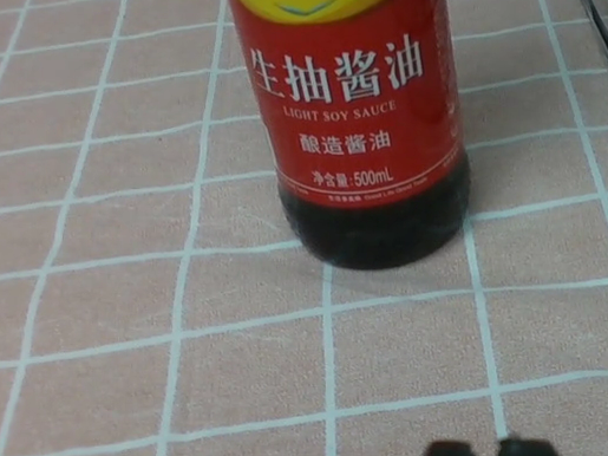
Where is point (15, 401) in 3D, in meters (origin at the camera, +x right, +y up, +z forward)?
(-0.085, -0.052, 0.336)

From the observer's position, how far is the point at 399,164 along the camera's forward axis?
317mm

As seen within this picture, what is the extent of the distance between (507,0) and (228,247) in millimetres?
182

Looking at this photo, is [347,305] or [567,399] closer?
[567,399]

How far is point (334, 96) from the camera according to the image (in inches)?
11.71

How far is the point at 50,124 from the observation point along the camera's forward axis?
0.453 metres

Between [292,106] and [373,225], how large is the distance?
0.158 feet

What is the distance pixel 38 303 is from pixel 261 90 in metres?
0.113

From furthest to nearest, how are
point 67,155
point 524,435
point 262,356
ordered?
point 67,155 > point 262,356 > point 524,435

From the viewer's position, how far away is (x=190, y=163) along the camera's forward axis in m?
0.413

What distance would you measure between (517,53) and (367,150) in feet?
0.479

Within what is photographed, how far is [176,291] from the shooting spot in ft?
1.178

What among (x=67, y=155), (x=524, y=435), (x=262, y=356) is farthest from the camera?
(x=67, y=155)

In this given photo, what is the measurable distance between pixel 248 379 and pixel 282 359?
0.012 m

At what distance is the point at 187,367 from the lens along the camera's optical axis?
0.332m

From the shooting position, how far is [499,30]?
0.447 metres

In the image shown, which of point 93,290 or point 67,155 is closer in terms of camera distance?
point 93,290

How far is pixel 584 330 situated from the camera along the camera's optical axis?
310mm

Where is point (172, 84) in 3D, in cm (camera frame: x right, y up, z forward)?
(-5.4, 6.0, 46.0)

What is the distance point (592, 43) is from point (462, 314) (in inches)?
6.29

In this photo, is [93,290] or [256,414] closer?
[256,414]

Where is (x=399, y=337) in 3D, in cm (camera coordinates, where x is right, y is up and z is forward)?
(2.9, -3.3, 32.3)

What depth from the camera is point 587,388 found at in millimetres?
293
